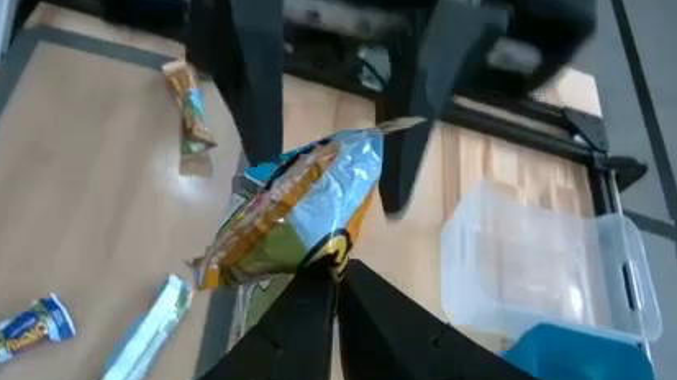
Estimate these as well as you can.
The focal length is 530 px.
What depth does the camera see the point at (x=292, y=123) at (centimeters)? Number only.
62.7
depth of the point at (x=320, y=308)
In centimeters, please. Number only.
8.0
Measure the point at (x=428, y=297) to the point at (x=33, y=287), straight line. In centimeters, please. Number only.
37.8
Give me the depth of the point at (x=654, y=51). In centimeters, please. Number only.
267.5
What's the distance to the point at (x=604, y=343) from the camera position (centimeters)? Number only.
52.7
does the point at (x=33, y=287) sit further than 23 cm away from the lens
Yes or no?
yes
